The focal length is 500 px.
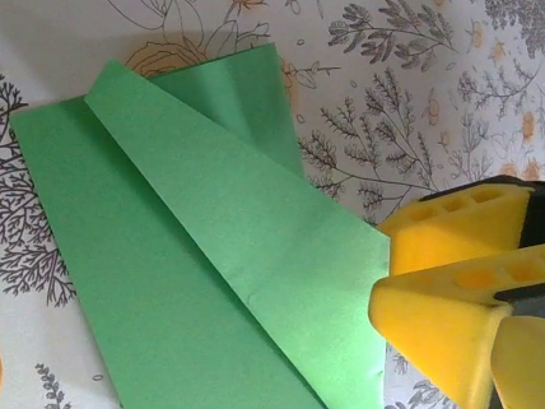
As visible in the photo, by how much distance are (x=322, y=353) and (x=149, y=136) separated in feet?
0.35

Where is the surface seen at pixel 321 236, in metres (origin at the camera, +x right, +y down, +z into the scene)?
(0.016, 0.010, 0.170)

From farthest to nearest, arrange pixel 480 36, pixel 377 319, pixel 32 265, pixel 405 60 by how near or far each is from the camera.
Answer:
pixel 480 36, pixel 405 60, pixel 377 319, pixel 32 265

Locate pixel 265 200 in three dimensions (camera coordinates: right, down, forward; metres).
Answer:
(-0.002, -0.001, 0.157)

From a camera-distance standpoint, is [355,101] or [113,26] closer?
[113,26]

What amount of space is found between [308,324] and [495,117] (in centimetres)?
20.9

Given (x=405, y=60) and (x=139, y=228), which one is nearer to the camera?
(x=139, y=228)

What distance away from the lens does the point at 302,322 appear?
18.0cm

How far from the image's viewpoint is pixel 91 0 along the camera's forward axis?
13.2cm

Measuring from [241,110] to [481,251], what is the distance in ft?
0.33

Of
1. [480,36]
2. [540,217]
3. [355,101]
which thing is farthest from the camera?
[480,36]

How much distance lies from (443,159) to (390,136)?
53mm

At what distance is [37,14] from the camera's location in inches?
4.81

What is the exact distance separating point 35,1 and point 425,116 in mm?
197

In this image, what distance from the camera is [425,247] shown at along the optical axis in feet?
0.60

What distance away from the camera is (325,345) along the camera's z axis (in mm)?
189

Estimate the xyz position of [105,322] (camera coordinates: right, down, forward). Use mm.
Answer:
(-48, 34, 141)

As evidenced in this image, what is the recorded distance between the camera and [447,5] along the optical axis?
270 mm

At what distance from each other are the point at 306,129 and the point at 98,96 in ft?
0.30

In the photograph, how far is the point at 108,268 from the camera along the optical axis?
0.14 meters

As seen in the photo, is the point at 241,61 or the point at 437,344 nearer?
the point at 437,344

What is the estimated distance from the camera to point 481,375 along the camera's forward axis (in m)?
0.14

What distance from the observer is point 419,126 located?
0.26 m
